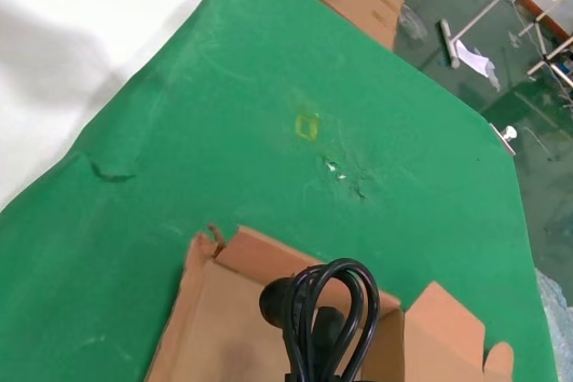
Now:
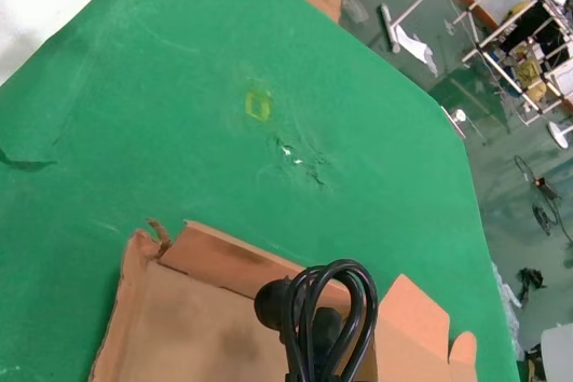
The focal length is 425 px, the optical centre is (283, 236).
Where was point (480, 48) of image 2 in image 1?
[548, 60]
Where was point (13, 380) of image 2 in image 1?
[99, 347]
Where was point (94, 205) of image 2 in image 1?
[164, 212]
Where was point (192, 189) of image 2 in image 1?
[246, 200]
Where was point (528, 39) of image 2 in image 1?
out of view
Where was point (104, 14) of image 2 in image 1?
[177, 53]
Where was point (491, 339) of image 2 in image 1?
[532, 353]
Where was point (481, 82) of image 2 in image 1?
[549, 95]
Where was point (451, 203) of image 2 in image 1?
[496, 218]
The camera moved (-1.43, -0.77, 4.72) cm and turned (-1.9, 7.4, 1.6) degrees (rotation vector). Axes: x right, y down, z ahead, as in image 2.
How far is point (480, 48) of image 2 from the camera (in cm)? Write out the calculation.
In image 1: (548, 60)
Lens distortion: small
With the camera's turn undone = (548, 60) rotated by (1.9, -7.4, -1.6) degrees = (475, 50)
Parallax in x = 475 - 480 = -5 px, too small to triangulate
Depth ≈ 417.3 cm
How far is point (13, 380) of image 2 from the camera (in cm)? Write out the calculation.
In image 1: (99, 347)
Lens distortion: small
With the camera's turn undone = (99, 347) rotated by (1.9, -7.4, -1.6) degrees = (35, 345)
Parallax in y = 345 - 380 = -35 px
Pixels from centre = 345 - 236 = 109 px
Depth = (focal length · move down - pixels from centre · move ahead) / parallax = (425 · (-0.77) - 109 · 4.72) / (-35) = (-327.25 - 514.48) / (-35) = -841.73 / (-35) = 24.0 cm
